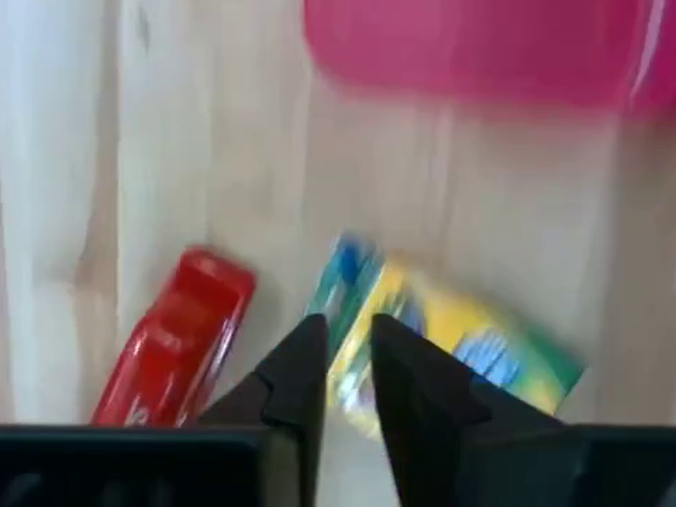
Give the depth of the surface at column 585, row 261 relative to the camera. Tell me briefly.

In this image, the depth of the surface at column 585, row 261 is roughly 22.7 cm.

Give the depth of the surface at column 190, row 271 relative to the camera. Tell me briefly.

In this image, the depth of the surface at column 190, row 271 is roughly 21.7 cm.

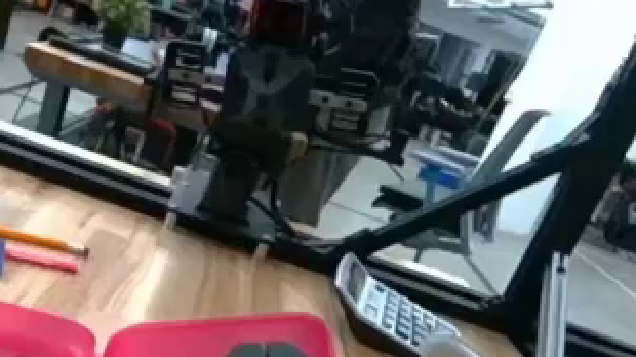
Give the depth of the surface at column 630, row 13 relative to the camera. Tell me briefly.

In this image, the depth of the surface at column 630, row 13 is roughly 460.3 cm.

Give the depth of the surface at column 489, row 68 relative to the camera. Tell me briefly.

In this image, the depth of the surface at column 489, row 68 is roughly 485.5 cm.

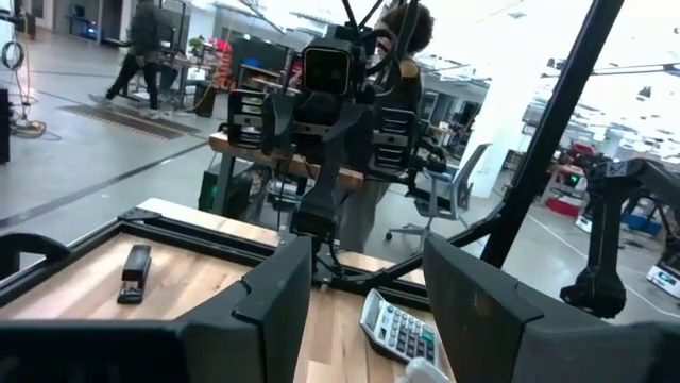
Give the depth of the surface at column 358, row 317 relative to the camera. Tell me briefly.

In this image, the depth of the surface at column 358, row 317 is roughly 63.8 cm.

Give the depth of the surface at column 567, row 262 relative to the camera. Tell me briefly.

In this image, the depth of the surface at column 567, row 262 is roughly 379.8 cm.

